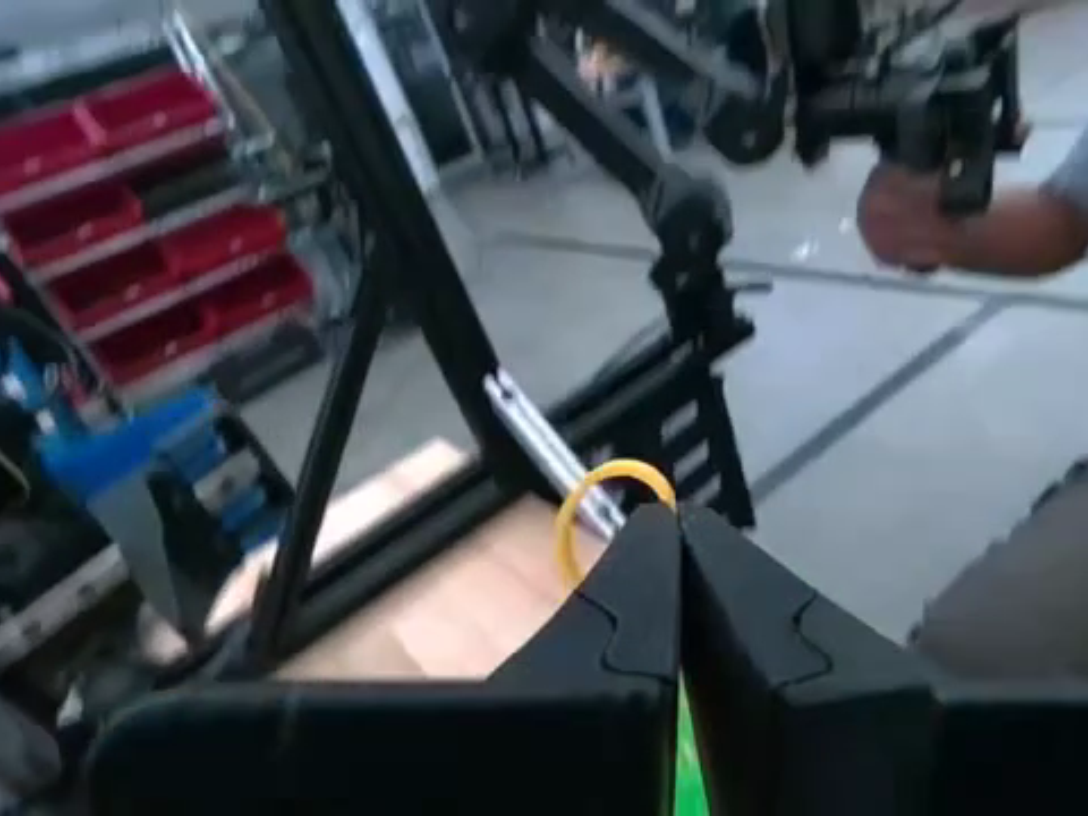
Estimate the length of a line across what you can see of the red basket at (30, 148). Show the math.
True size ≈ 26.5 cm
Edge pixels: (16, 118), (34, 181)
Size in pixels = √((34 − 16)² + (181 − 118)²) = 66 px
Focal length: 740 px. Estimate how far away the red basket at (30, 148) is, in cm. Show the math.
Distance from the camera = focal length × true size / size in pixels = 740 × 26.5 / 66 = 297.1 cm
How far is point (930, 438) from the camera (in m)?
1.807
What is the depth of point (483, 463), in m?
0.623
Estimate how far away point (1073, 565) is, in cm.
59.3
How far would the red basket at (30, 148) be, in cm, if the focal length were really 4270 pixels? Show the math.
Distance from the camera = focal length × true size / size in pixels = 4270 × 26.5 / 66 = 1714.5 cm
